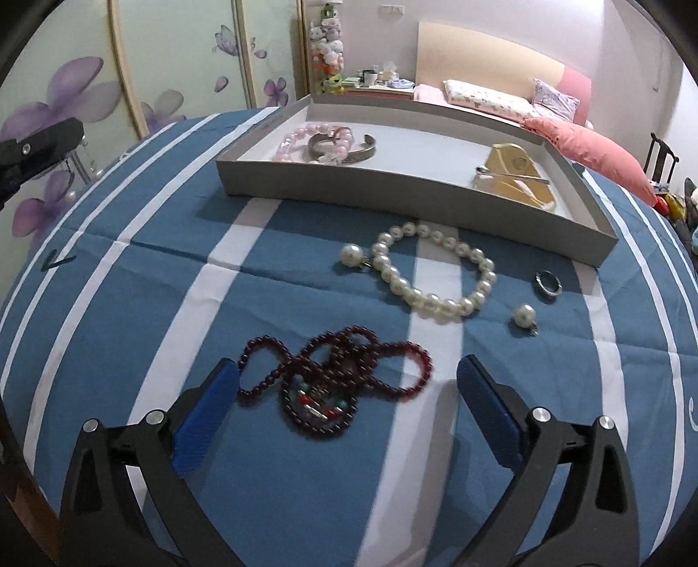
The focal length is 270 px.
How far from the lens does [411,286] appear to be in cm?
14.4

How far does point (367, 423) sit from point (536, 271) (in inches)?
5.64

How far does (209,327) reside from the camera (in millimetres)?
130

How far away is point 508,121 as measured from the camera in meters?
1.19

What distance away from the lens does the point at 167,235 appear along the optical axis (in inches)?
6.97

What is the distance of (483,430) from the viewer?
8.0 centimetres

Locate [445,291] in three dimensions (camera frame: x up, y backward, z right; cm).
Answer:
(-0.4, -14.1, 5.3)

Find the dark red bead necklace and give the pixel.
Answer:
[332, 380]

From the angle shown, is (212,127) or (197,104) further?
(197,104)

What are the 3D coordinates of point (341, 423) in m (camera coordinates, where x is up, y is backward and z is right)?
(-0.057, -0.099, -0.003)

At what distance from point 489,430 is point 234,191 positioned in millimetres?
226

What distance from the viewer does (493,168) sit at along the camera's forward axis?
19.0 centimetres

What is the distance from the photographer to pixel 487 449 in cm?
9.0

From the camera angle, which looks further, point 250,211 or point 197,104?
point 197,104

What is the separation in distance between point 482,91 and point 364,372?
1.95 meters

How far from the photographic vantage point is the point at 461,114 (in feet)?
0.86

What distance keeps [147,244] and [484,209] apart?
251mm

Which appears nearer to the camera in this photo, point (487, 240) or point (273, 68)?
point (487, 240)
